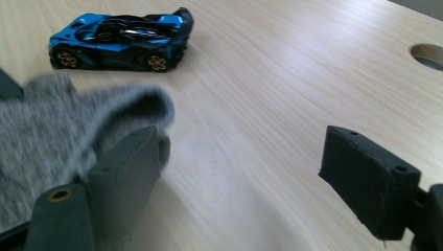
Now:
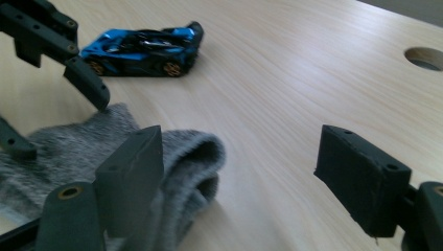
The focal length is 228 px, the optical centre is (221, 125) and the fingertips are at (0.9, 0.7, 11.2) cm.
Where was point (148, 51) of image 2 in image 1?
[130, 42]
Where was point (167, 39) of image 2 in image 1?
[151, 27]
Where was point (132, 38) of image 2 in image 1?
[110, 25]
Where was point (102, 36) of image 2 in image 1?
[76, 21]
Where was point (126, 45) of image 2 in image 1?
[104, 34]
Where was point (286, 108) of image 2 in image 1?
[285, 111]
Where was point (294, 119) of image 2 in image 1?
[293, 124]
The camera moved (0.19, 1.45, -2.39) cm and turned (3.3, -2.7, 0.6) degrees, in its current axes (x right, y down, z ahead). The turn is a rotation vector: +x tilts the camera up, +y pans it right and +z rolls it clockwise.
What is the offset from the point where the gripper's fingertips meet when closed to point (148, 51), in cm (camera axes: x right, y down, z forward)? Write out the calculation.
Match in image 1: (130, 42)
Lens distortion: small
With the camera's turn undone = (130, 42) rotated by (-3.3, 2.7, -0.6) degrees = (143, 59)
Disparity in y = 59 - 51 = 8 px, too small to triangulate
Depth: about 24.2 cm
Right of the camera = (x - centre x) * depth / focal length = (148 - 221) * 24.2 / 228 = -7.7 cm
Down from the camera = (y - centre y) * depth / focal length = (51 - 125) * 24.2 / 228 = -7.9 cm
Offset = (right, down, depth) - fingertips = (-7.7, -7.9, 24.2) - (0.9, 0.7, 11.2) = (-8.6, -8.6, 13.0) cm
Between the fingers? no
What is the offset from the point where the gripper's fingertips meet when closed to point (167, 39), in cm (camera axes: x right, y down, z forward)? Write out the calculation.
Match in image 1: (151, 27)
Lens distortion: small
With the camera's turn undone = (151, 27) rotated by (-3.3, 2.7, -0.6) degrees = (163, 44)
Disparity in y = 44 - 39 = 5 px, too small to triangulate
Depth: about 25.0 cm
Right of the camera = (x - centre x) * depth / focal length = (167 - 221) * 25.0 / 228 = -5.9 cm
Down from the camera = (y - centre y) * depth / focal length = (39 - 125) * 25.0 / 228 = -9.4 cm
Offset = (right, down, depth) - fingertips = (-5.9, -9.4, 25.0) - (0.9, 0.7, 11.2) = (-6.8, -10.1, 13.8) cm
Between the fingers? no
